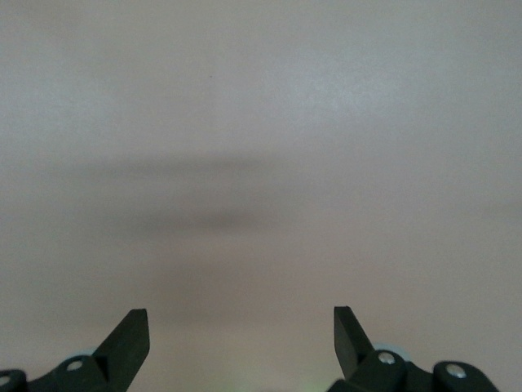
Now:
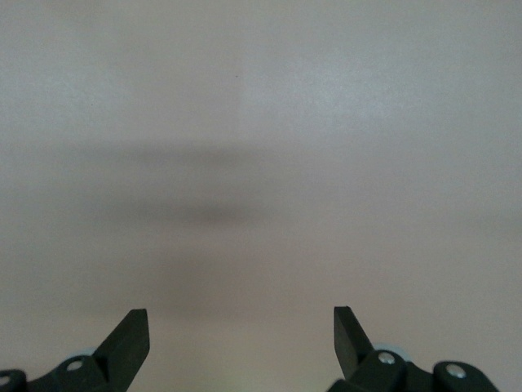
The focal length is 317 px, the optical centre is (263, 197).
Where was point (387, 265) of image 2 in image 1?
[370, 251]
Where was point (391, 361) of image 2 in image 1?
on the gripper
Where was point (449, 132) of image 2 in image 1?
[419, 117]
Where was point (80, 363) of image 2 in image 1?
on the gripper
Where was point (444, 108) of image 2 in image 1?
[413, 94]
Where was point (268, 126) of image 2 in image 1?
[245, 122]
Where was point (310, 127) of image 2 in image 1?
[285, 121]
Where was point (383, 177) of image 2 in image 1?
[359, 164]
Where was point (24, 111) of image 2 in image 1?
[14, 122]
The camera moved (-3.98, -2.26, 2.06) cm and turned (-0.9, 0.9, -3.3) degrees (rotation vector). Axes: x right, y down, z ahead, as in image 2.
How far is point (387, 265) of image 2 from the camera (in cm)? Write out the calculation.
Same point in image 1: (370, 251)
Lens distortion: small
Without the rotation = (370, 251) rotated by (0.9, -0.9, 3.3) degrees = (361, 252)
Disparity in x = 361 − 387 = -26 px
Pixels from centre = 361 − 263 = 98 px
Depth = (focal length × move right − pixels from centre × move ahead) / disparity = (317 × (-3.98) − 98 × 2.06) / (-26) = (-1261.66 − 201.88) / (-26) = -1463.54 / (-26) = 56.3 cm
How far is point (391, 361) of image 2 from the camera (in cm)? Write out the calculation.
Same point in image 1: it moves with the camera, so can't triangulate
Depth ≈ 10.2 cm
